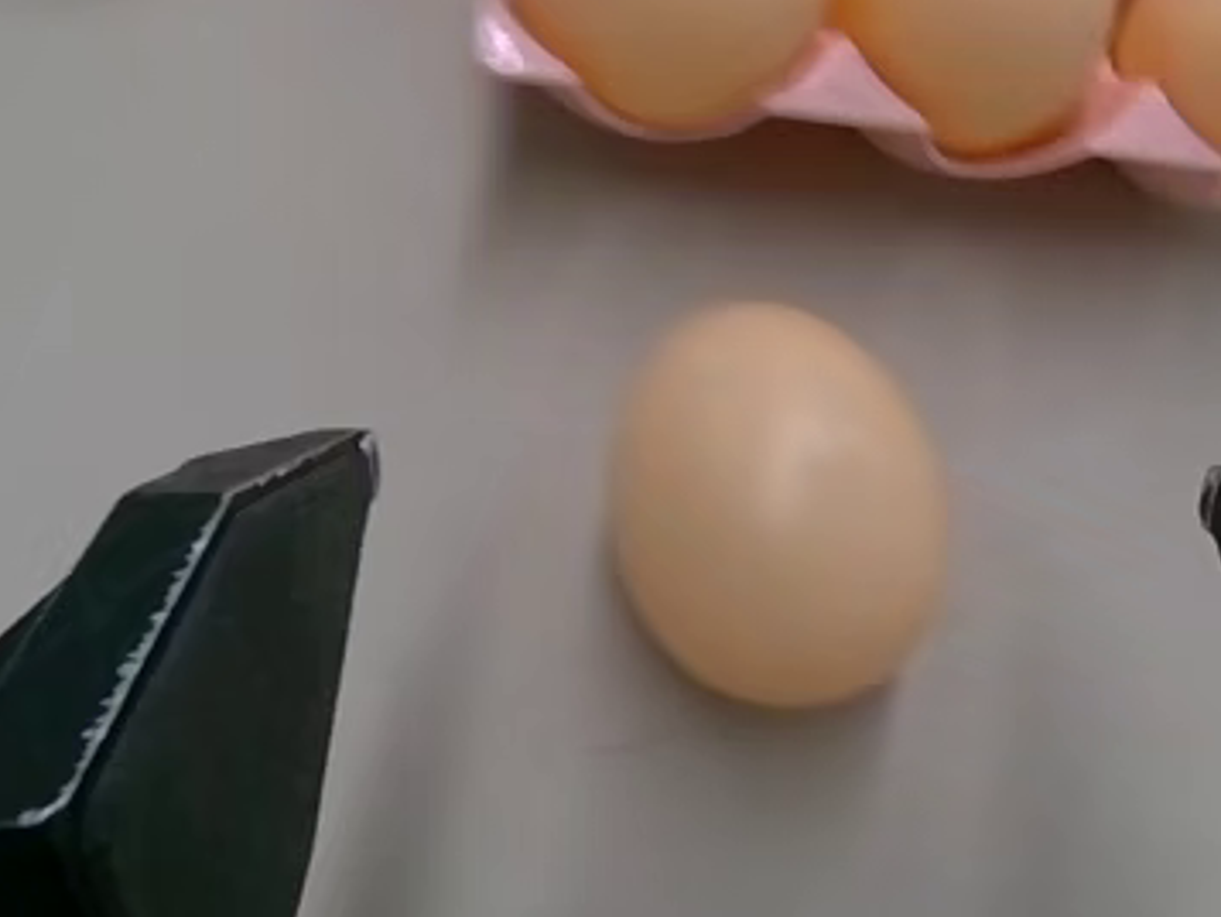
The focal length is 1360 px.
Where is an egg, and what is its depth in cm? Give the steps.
Pixel: (778, 511)
Edges: (778, 306), (778, 706)
Size in the image = 706 - 306 = 400 px
Real size: about 4.6 cm
Distance from the camera = focal length * real size / size in the image = 1360 * 4.6 / 400 = 15.6 cm
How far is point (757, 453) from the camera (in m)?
0.15
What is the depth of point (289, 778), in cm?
8.1
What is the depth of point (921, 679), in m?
0.17
